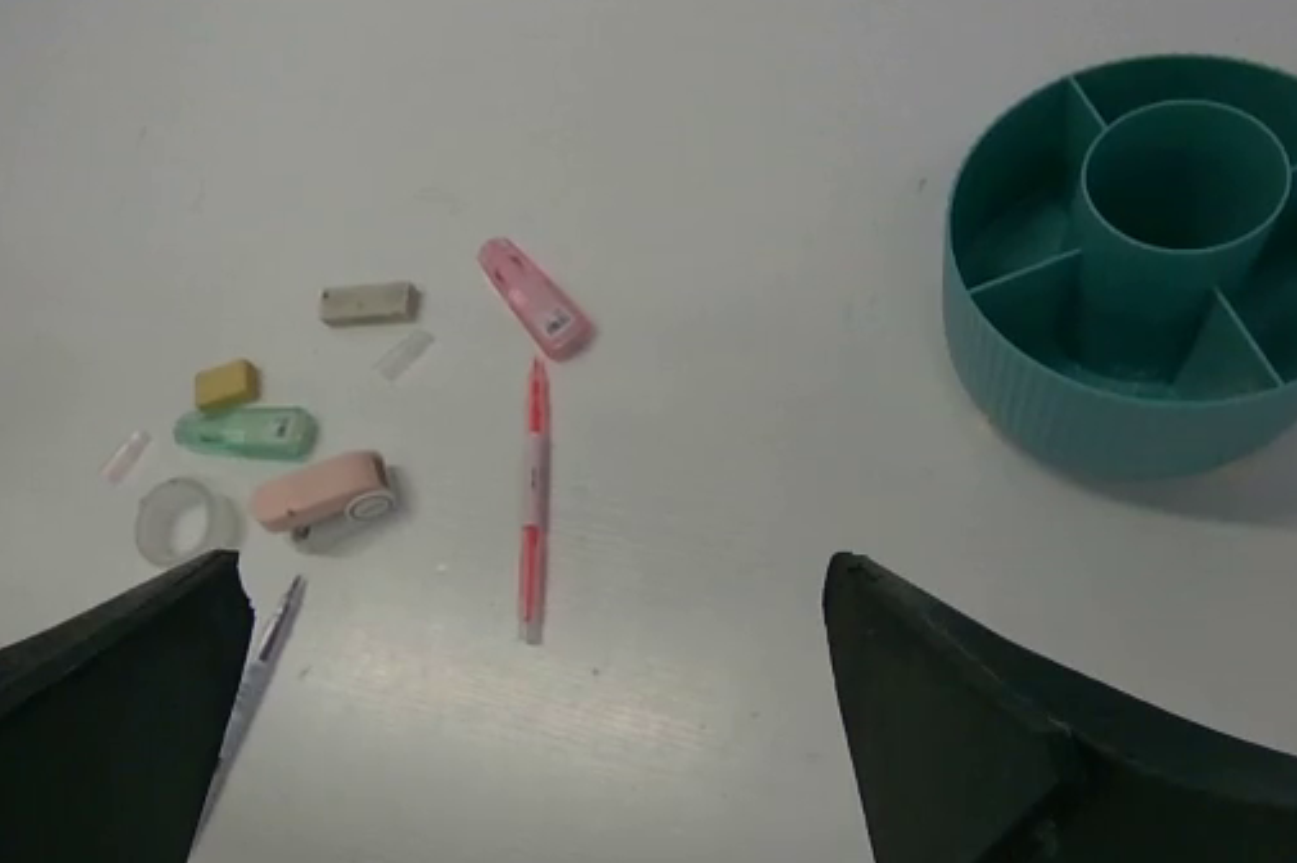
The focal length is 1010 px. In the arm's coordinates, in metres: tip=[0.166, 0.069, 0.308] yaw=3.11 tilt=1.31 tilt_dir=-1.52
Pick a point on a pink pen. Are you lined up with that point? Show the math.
Pink pen: at (535, 507)
Going straight down, the gripper lands at: (782, 785)
Gap right in the image: about -0.106 m
Gap up in the image: about 0.130 m
Image right, in the arm's axes = (cos(yaw), sin(yaw)) = (cos(3.11), sin(3.11)) = (-1.000, 0.032)
Image up, in the arm's axes = (-sin(yaw), cos(yaw)) = (-0.032, -1.000)
Move = gap right * image right + gap up * image up = -0.106 * (-1.000, 0.032) + 0.130 * (-0.032, -1.000) = (0.102, -0.133) m
Target = tip + move = (0.166, 0.069) + (0.102, -0.133) = (0.268, -0.064) m
Distance to move = sqrt(0.102^2 + (-0.133)^2) = 0.168 m
Lined up (within 0.02 m)? 0.168 >= 0.02, so no
